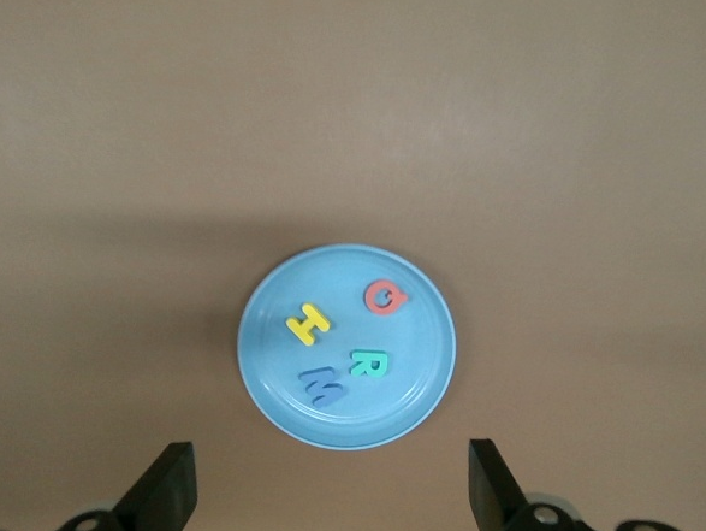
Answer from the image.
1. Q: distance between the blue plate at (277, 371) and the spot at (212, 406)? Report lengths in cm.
7.6 centimetres
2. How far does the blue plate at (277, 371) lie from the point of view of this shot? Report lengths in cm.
44.3 centimetres
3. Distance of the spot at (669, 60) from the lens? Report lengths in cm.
39.4 centimetres
